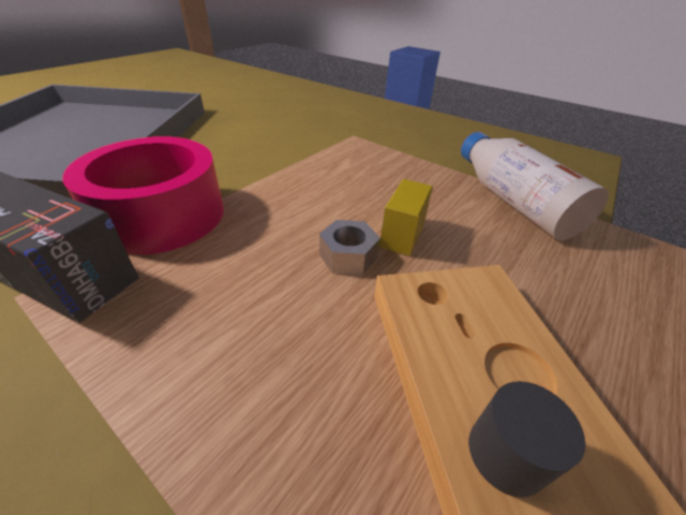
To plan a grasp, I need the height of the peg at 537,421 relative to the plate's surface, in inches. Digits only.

1.2

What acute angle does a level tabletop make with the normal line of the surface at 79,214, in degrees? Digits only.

90

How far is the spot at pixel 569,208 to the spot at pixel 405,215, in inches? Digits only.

5.1

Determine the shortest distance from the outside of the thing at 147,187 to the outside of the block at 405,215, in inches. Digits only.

5.3

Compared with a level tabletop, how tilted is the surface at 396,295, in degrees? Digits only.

0

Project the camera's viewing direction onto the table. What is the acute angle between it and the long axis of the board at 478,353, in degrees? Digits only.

12

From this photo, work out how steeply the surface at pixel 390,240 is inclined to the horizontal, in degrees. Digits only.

90

